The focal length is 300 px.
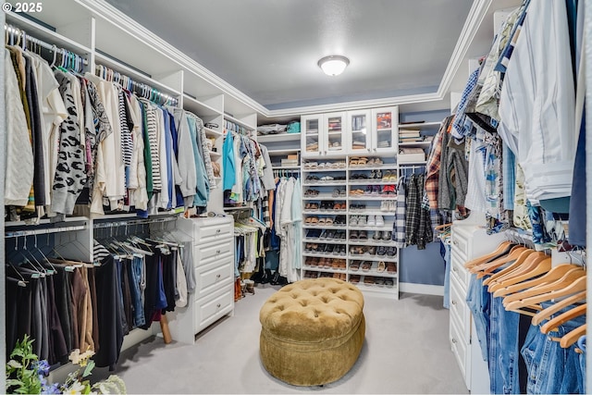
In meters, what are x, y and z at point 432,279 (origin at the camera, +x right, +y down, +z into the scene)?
(1.71, 1.03, 3.81)

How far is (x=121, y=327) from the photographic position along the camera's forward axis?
72.0 inches

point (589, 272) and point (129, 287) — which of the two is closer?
point (589, 272)

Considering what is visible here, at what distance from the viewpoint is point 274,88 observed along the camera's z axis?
12.8 ft

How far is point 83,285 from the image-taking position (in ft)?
5.51

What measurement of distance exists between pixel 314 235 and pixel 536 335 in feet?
10.2

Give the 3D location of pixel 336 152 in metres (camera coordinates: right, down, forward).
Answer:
(0.50, -0.57, 3.80)

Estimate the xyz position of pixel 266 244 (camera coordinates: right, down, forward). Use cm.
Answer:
(-39, 63, 404)

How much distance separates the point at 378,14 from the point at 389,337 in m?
2.61

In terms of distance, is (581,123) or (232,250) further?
(232,250)

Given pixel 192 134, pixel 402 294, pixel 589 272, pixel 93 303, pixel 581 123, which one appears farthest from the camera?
pixel 402 294

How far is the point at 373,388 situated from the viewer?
1892 mm

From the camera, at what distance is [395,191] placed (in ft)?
12.1

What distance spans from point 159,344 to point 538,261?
262 centimetres

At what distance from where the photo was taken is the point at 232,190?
309 centimetres

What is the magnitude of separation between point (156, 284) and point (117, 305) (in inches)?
13.6

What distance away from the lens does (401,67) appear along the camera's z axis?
329 centimetres

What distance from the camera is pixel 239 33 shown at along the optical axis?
8.53 feet

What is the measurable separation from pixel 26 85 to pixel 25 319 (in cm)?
106

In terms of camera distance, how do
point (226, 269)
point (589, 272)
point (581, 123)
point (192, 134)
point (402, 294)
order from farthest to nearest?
point (402, 294), point (226, 269), point (192, 134), point (581, 123), point (589, 272)

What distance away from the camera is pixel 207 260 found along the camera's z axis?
261cm

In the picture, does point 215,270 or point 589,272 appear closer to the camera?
point 589,272

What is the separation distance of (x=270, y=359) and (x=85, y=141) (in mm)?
1714
